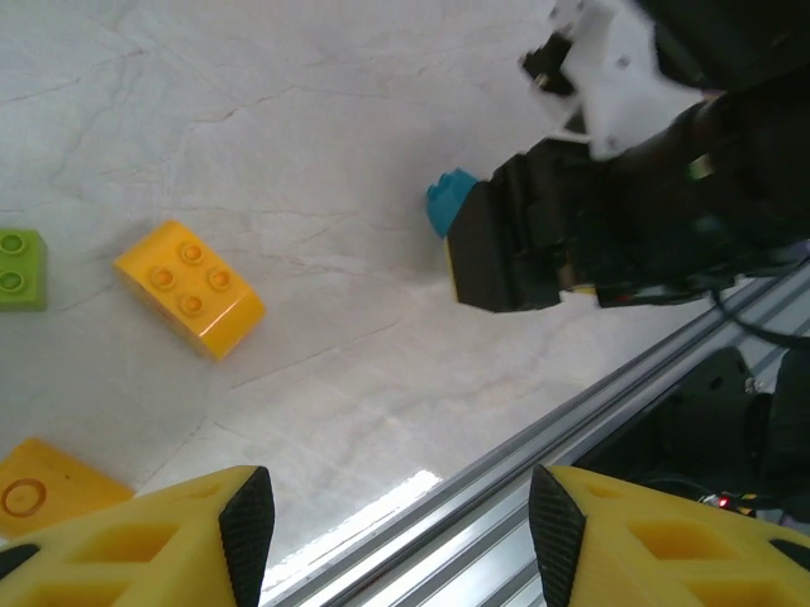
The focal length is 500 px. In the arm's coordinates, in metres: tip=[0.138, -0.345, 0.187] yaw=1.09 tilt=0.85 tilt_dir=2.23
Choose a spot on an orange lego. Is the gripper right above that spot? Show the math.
Orange lego: at (38, 482)
Where the gripper would land: (247, 472)
Offset right in the image ≈ -0.080 m
Offset up in the image ≈ -0.002 m
Image right, in the arm's axes = (cos(yaw), sin(yaw)) = (cos(1.09), sin(1.09)) = (0.462, 0.887)
Image up, in the arm's axes = (-sin(yaw), cos(yaw)) = (-0.887, 0.462)
Move = offset right · image right + offset up · image up = -0.080 · (0.462, 0.887) + (-0.002) · (-0.887, 0.462) = (-0.035, -0.072) m
New position = tip + move = (0.138, -0.345) + (-0.035, -0.072) = (0.103, -0.417) m
Length of the move = √((-0.035)² + (-0.072)²) = 0.080 m
Lined up (within 0.02 m)? 0.080 ≥ 0.02, so no
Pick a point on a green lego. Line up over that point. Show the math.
Green lego: at (22, 268)
Where the gripper would land: (247, 472)
Offset right in the image ≈ -0.101 m
Offset up in the image ≈ 0.081 m
Image right, in the arm's axes = (cos(yaw), sin(yaw)) = (cos(1.09), sin(1.09)) = (0.462, 0.887)
Image up, in the arm's axes = (-sin(yaw), cos(yaw)) = (-0.887, 0.462)
Move = offset right · image right + offset up · image up = -0.101 · (0.462, 0.887) + 0.081 · (-0.887, 0.462) = (-0.119, -0.052) m
New position = tip + move = (0.138, -0.345) + (-0.119, -0.052) = (0.019, -0.397) m
Length of the move = √((-0.119)² + (-0.052)²) = 0.130 m
Lined up already (within 0.02 m)? 0.130 ≥ 0.02, so no
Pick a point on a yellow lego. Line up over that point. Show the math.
Yellow lego: at (190, 285)
Where the gripper would land: (247, 472)
Offset right in the image ≈ -0.037 m
Offset up in the image ≈ 0.077 m
Image right, in the arm's axes = (cos(yaw), sin(yaw)) = (cos(1.09), sin(1.09)) = (0.462, 0.887)
Image up, in the arm's axes = (-sin(yaw), cos(yaw)) = (-0.887, 0.462)
Move = offset right · image right + offset up · image up = -0.037 · (0.462, 0.887) + 0.077 · (-0.887, 0.462) = (-0.085, 0.003) m
New position = tip + move = (0.138, -0.345) + (-0.085, 0.003) = (0.053, -0.342) m
Length of the move = √((-0.085)² + 0.003²) = 0.085 m
Lined up already (within 0.02 m)? 0.085 ≥ 0.02, so no
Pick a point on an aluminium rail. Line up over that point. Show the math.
Aluminium rail: at (570, 430)
Where the gripper would land: (247, 472)
Offset right in the image ≈ 0.200 m
Offset up in the image ≈ 0.022 m
Image right, in the arm's axes = (cos(yaw), sin(yaw)) = (cos(1.09), sin(1.09)) = (0.462, 0.887)
Image up, in the arm's axes = (-sin(yaw), cos(yaw)) = (-0.887, 0.462)
Move = offset right · image right + offset up · image up = 0.200 · (0.462, 0.887) + 0.022 · (-0.887, 0.462) = (0.073, 0.188) m
New position = tip + move = (0.138, -0.345) + (0.073, 0.188) = (0.211, -0.157) m
Length of the move = √(0.073² + 0.188²) = 0.202 m
Lined up already (within 0.02 m)? 0.202 ≥ 0.02, so no
